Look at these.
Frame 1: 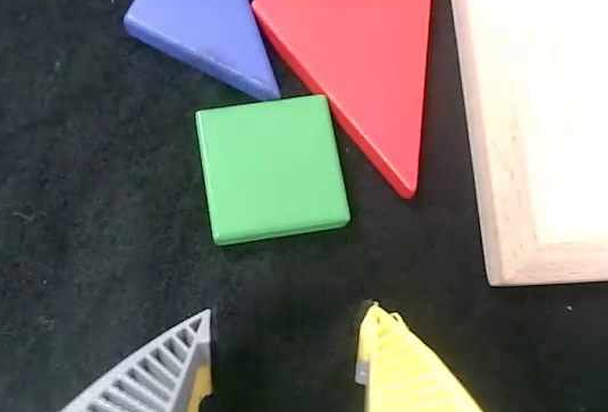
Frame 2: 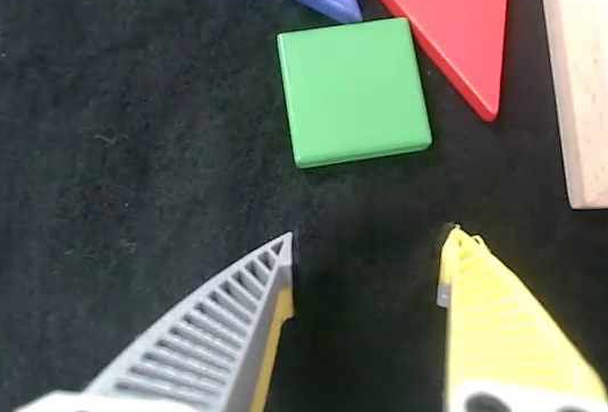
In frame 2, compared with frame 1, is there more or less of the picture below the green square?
more
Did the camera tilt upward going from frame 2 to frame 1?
yes
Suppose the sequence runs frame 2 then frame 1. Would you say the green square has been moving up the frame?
no
